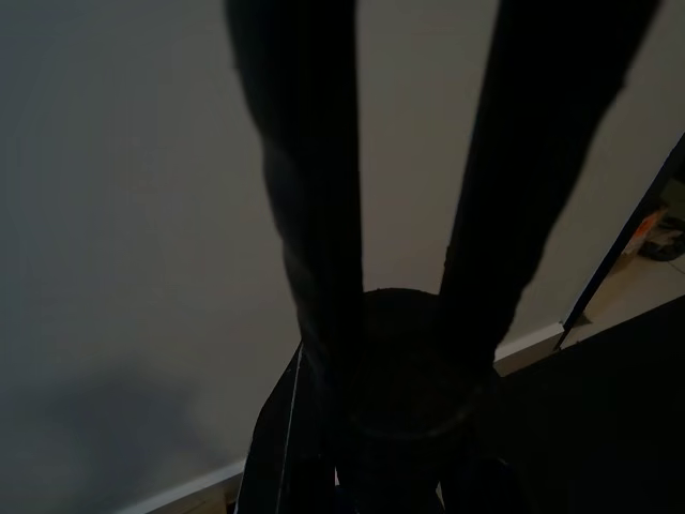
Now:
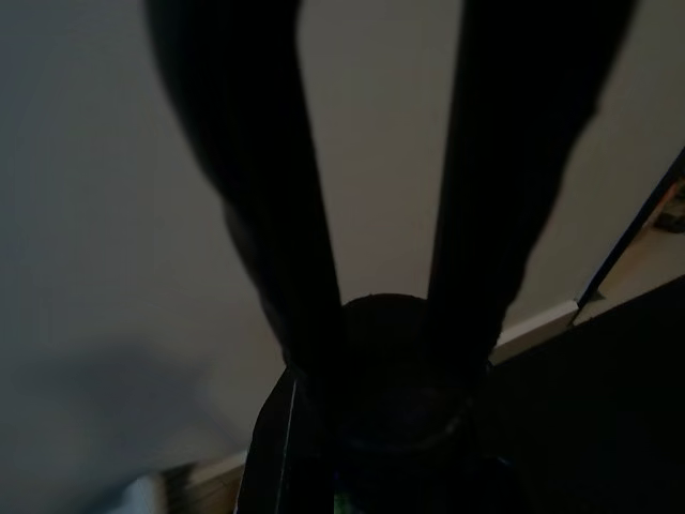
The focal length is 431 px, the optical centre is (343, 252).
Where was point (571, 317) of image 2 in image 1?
[557, 340]
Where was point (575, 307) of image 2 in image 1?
[561, 330]
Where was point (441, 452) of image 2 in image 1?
on the gripper
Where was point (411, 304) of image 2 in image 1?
on the gripper
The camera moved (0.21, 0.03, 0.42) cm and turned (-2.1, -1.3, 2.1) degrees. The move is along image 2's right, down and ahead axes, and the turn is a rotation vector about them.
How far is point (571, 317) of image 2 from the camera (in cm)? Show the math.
Match in image 1: (557, 340)
Lens distortion: small
With the camera's turn undone = (557, 340) rotated by (2.1, 1.3, -2.1) degrees = (571, 316)
Shift in y = 316 - 317 = -1 px, too small to triangulate
Estimated depth ≈ 68.3 cm
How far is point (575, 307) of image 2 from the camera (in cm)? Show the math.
Match in image 1: (561, 330)
Lens distortion: small
With the camera's turn undone = (561, 330) rotated by (2.1, 1.3, -2.1) degrees = (575, 306)
Shift in y = 306 - 307 = -1 px, too small to triangulate
Estimated depth ≈ 66.3 cm
